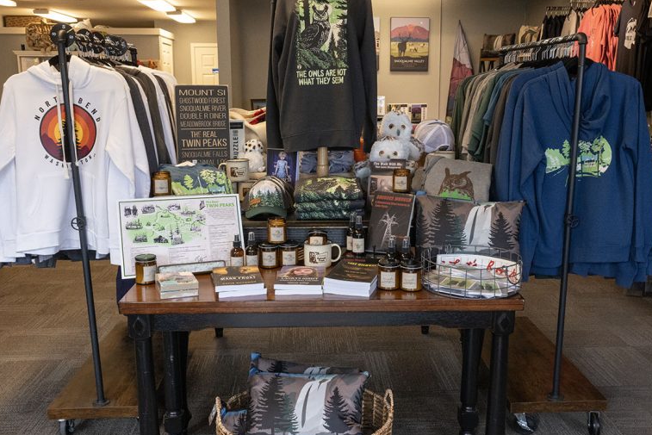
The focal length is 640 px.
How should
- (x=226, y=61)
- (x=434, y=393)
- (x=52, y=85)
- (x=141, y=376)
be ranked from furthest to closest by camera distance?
(x=226, y=61)
(x=434, y=393)
(x=52, y=85)
(x=141, y=376)

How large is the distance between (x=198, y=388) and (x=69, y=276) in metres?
2.40

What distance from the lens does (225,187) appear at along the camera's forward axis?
2.53 meters

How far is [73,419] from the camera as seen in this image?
8.58 feet

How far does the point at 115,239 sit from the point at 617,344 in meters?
2.79

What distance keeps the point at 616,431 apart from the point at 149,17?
9.99 metres

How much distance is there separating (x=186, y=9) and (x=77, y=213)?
792 cm

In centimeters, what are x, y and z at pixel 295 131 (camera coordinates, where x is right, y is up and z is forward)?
(-13, 38, 284)

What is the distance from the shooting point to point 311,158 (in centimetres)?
295

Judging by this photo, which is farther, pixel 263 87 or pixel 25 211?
pixel 263 87

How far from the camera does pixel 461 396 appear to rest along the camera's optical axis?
8.43 feet

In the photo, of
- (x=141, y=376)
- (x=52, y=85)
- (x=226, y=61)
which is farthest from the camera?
(x=226, y=61)

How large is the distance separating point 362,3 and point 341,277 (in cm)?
140

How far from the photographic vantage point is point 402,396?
2980 millimetres

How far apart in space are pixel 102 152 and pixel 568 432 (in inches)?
86.3

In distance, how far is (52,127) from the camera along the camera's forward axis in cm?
247

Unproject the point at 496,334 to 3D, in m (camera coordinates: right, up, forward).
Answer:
(0.55, -0.38, 2.04)

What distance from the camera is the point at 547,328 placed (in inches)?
152

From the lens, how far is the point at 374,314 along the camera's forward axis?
1997mm

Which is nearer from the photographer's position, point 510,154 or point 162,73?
point 510,154

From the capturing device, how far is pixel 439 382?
10.3 feet

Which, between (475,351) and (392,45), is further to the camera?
(392,45)

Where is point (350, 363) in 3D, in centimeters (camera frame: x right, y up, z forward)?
(13, -77, 338)
